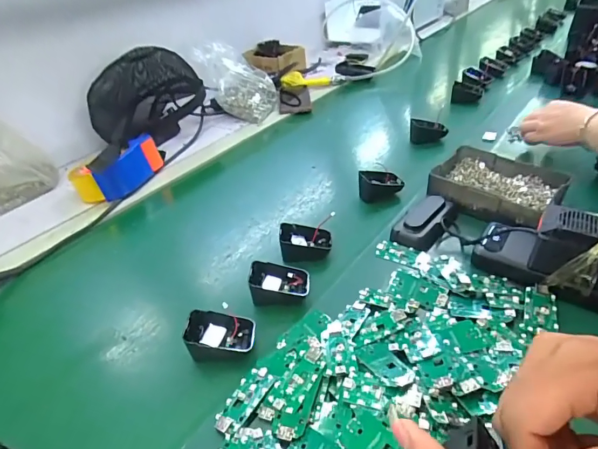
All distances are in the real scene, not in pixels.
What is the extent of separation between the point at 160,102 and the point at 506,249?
0.851 m

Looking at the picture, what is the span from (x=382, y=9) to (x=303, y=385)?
4.047 ft

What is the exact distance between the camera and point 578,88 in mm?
889

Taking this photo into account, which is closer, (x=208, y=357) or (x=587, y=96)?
(x=208, y=357)

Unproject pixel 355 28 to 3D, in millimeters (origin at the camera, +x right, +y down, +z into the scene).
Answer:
(205, -710, 1477)

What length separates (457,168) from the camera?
0.636 metres

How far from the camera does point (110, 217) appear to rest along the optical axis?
2.269 feet

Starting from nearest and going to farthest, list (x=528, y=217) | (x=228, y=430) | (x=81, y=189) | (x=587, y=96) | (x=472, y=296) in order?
(x=228, y=430)
(x=472, y=296)
(x=528, y=217)
(x=81, y=189)
(x=587, y=96)

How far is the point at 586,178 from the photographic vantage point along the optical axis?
64.9 centimetres

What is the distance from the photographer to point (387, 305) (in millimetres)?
441

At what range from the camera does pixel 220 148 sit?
0.890m

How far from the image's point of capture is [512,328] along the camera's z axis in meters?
0.413

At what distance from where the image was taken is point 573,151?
2.133ft

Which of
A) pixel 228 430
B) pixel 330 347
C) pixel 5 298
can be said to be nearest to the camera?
pixel 228 430

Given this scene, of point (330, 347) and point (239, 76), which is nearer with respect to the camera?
point (330, 347)

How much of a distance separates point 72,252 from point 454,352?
583mm

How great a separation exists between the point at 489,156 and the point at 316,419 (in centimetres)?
47.7

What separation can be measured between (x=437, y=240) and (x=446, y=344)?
0.598ft

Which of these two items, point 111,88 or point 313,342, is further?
point 111,88

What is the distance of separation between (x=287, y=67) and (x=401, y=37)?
1.498 ft

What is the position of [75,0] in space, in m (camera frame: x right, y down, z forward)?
(-0.849, -0.850, 1.548)

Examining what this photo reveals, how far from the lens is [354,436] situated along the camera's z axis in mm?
321

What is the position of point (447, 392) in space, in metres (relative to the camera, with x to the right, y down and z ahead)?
(0.126, 0.143, 0.346)
